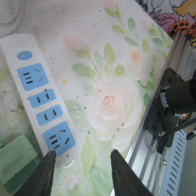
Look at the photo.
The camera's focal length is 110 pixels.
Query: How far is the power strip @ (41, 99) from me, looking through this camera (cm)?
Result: It's 14.4 centimetres away.
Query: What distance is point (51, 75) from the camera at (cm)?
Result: Roughly 15.9 centimetres.
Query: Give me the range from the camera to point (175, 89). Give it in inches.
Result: It's roughly 10.1 inches from the lens.
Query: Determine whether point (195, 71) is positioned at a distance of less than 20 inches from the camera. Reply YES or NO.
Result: YES
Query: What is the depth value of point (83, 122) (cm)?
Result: Maybe 19.3 centimetres.
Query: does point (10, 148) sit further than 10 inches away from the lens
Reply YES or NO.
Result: NO
